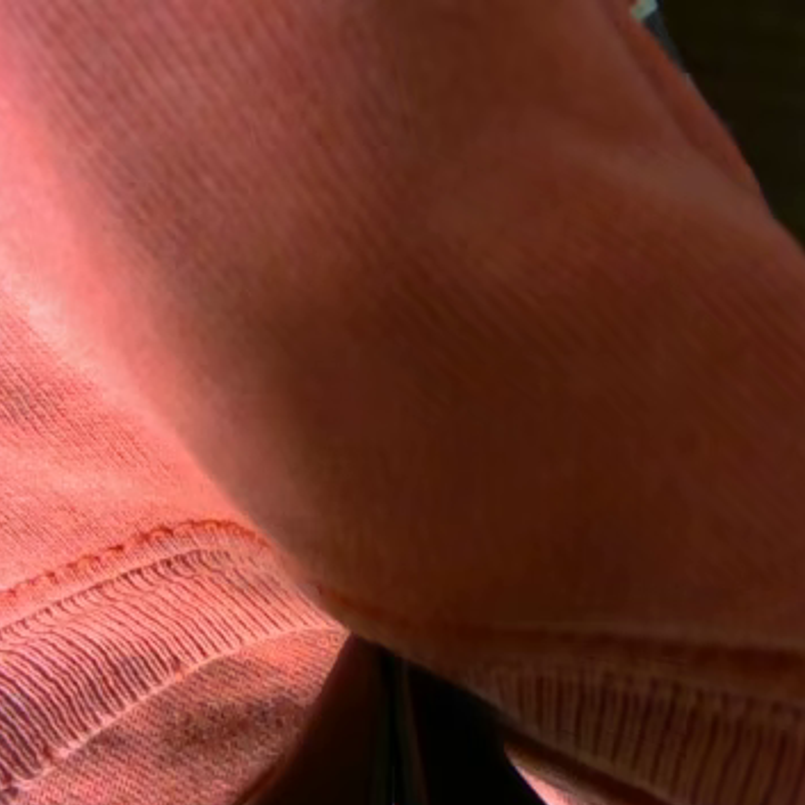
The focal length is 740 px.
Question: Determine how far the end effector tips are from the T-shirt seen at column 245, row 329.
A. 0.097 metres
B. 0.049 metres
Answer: B.

